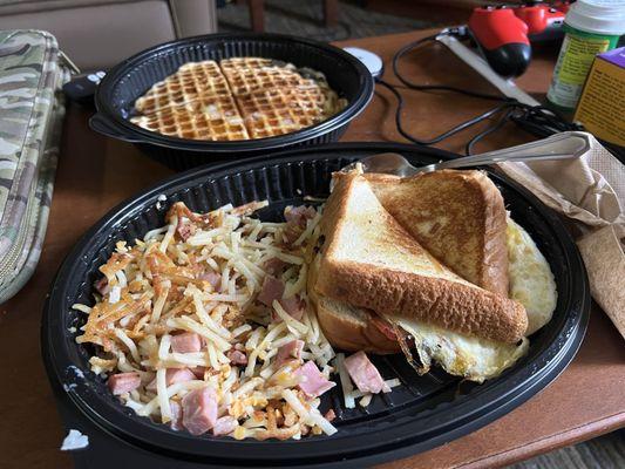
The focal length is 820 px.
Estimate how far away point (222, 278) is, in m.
0.519
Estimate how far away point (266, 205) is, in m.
0.580
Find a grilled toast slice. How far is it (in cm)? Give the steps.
Position in the image: (401, 271)
Edges: (321, 222), (514, 341)
Span in pixels = √((514 - 321)² + (341 - 222)²) = 227 px
True span ≈ 13.3 cm
Distance from the camera = focal length × true span / span in pixels = 820 × 13.3 / 227 = 48.0 cm
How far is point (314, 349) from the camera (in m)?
0.491
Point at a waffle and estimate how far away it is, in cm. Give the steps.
Position in the image: (236, 100)
Edges: (135, 107), (344, 100)
Span in pixels = √((344 - 135)² + (107 - 100)²) = 209 px
True span ≈ 17.0 cm
Distance from the camera = focal length × true span / span in pixels = 820 × 17.0 / 209 = 66.7 cm
